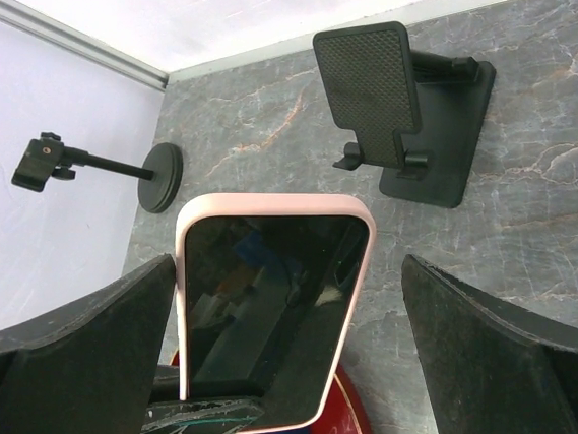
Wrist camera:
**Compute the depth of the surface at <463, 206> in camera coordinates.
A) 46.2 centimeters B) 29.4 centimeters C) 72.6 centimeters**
B)

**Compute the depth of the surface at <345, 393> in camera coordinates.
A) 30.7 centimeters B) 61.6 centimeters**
A)

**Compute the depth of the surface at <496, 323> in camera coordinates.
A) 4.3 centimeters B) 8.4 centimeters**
B)

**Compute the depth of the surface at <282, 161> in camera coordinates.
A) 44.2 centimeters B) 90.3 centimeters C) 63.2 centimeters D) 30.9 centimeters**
A)

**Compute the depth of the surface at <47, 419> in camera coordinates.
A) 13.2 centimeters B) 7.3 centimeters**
B)

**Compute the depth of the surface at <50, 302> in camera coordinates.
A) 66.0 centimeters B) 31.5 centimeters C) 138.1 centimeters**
A)

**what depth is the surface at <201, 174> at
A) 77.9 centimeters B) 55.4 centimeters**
B)

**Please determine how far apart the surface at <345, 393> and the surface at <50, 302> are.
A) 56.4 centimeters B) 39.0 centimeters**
A)

